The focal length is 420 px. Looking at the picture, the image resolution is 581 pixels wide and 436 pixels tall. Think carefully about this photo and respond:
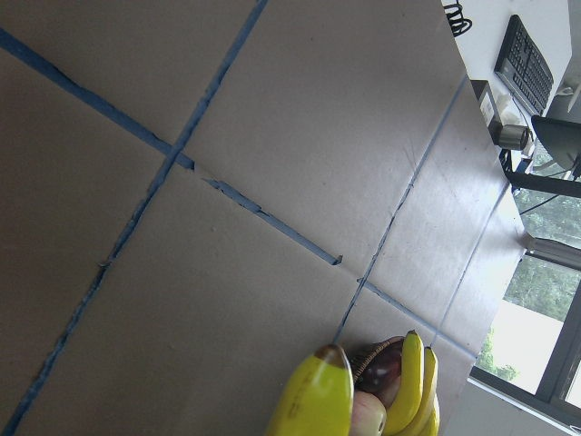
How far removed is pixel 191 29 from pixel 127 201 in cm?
15.1

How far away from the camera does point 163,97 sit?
0.35 metres

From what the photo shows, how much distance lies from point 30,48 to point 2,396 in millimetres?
254

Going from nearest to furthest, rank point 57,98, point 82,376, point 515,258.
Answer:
point 57,98, point 82,376, point 515,258

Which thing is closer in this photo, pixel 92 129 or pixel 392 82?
pixel 92 129

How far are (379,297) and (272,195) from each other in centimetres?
33.5

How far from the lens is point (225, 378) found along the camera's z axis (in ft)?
1.61

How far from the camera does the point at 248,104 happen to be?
1.346 feet

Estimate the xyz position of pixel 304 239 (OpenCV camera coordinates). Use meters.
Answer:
(0.017, 0.024, 0.526)

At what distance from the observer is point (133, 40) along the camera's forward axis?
318 millimetres

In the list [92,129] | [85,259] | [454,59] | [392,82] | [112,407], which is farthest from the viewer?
[454,59]

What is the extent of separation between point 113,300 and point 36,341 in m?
0.06

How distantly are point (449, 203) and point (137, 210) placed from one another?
2.056 ft

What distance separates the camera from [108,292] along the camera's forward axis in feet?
1.17

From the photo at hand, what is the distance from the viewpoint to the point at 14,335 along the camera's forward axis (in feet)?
1.02

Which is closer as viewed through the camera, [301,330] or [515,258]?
[301,330]

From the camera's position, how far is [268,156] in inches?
17.56

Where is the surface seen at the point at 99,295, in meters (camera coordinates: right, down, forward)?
(-0.160, 0.063, 0.353)

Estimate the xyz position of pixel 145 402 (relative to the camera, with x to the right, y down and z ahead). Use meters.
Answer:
(-0.143, 0.180, 0.416)

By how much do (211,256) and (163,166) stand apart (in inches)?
4.28

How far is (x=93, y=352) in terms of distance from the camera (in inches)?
14.27

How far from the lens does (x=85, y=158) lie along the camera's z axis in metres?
0.32

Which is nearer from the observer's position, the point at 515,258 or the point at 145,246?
the point at 145,246
